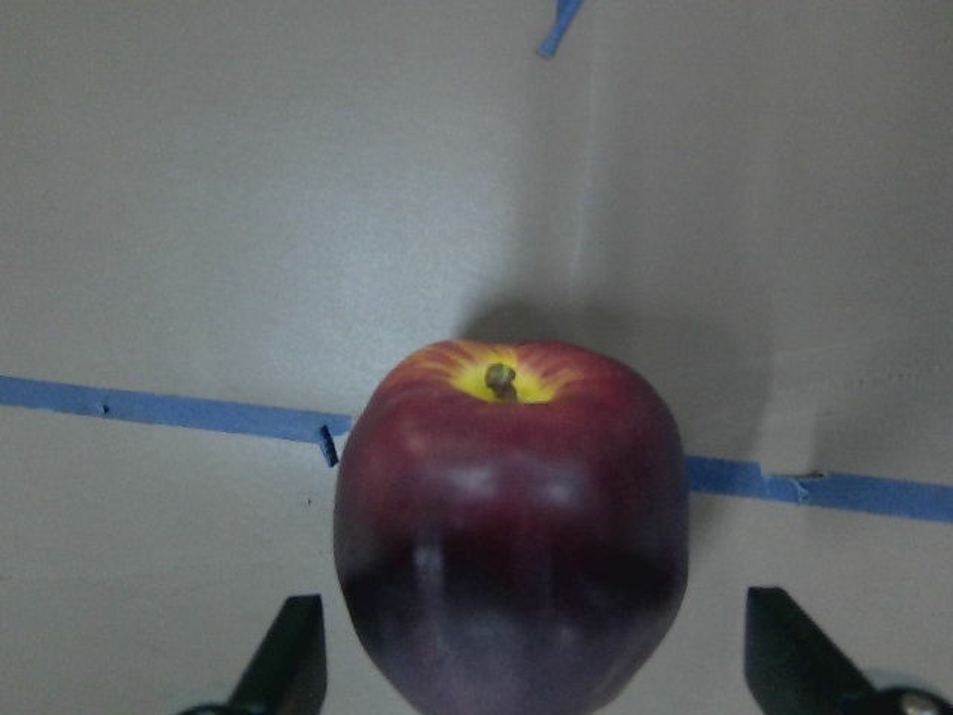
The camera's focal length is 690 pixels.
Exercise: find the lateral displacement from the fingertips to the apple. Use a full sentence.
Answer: The lateral offset of the apple from the gripper fingertips is 0.6cm left.
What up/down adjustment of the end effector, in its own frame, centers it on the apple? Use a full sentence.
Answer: In the gripper frame, the vertical correction needed to align with the apple is 3.7cm up.
